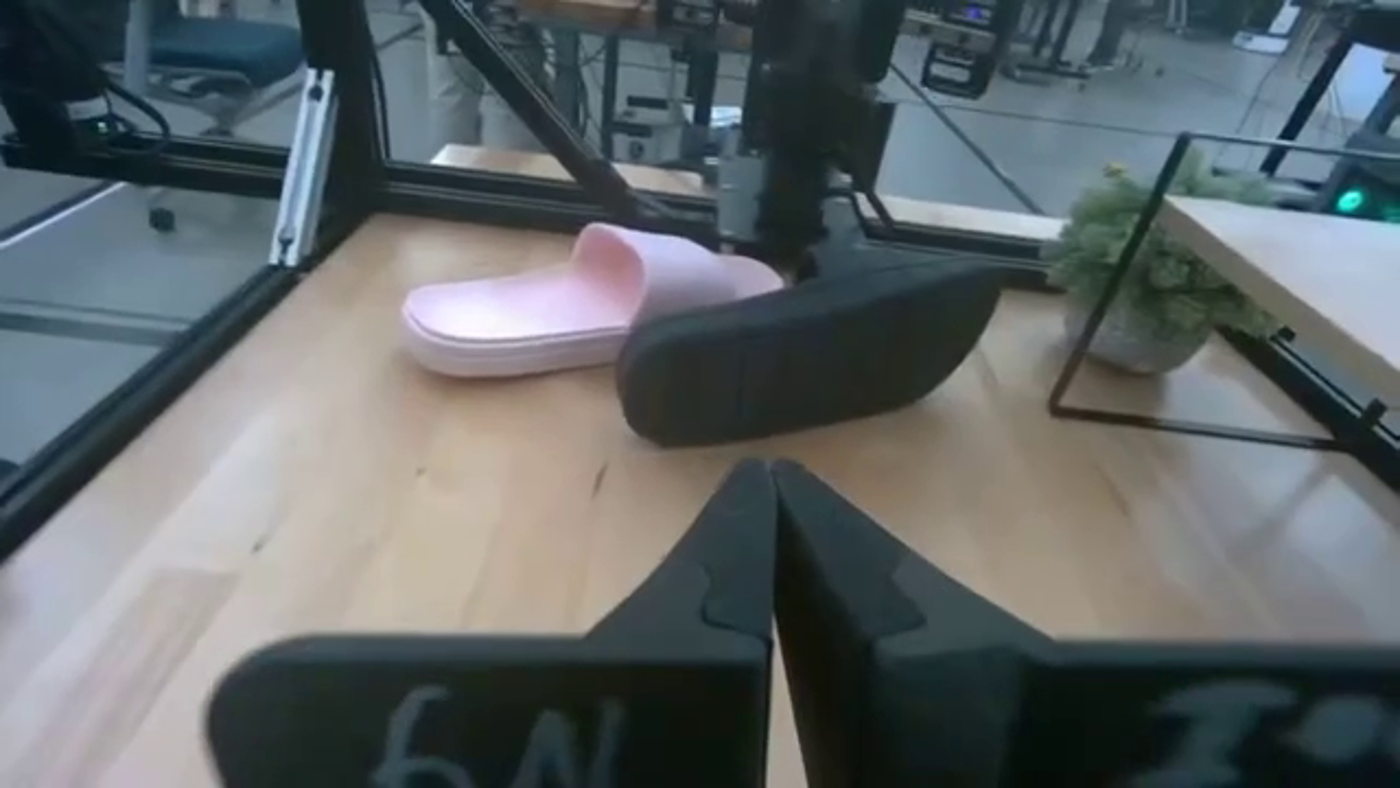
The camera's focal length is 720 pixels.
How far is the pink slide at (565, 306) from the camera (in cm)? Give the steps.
True size ~ 18.6 cm
Endpoints: (420, 360), (711, 252)
Size in pixels = sqrt((711 - 420)**2 + (360 - 252)**2) = 310 px
Depth = focal length * true size / size in pixels = 720 * 18.6 / 310 = 43.2 cm
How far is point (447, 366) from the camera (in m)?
0.397
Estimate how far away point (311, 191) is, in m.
0.508
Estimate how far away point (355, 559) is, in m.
0.305
